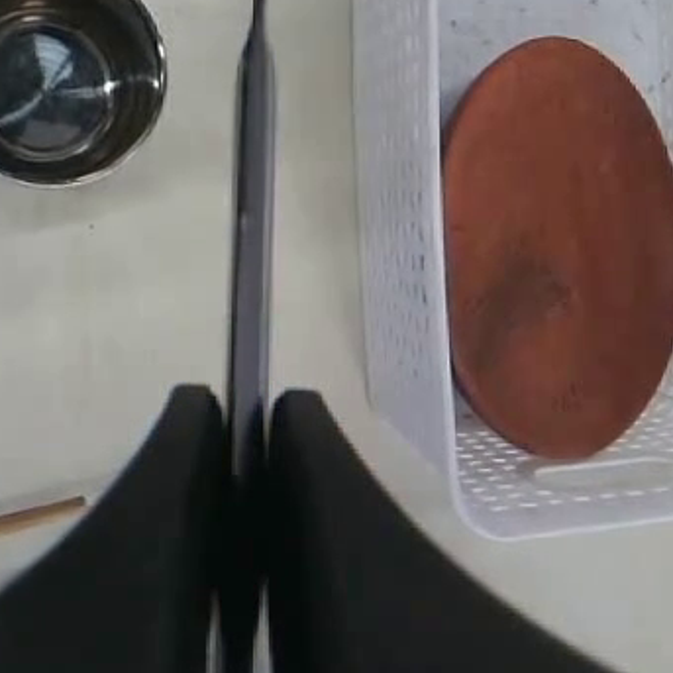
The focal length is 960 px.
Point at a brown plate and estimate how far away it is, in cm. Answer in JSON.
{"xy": [564, 220], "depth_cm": 35.1}
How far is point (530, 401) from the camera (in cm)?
33.6
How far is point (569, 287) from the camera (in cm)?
35.2
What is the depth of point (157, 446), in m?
0.100
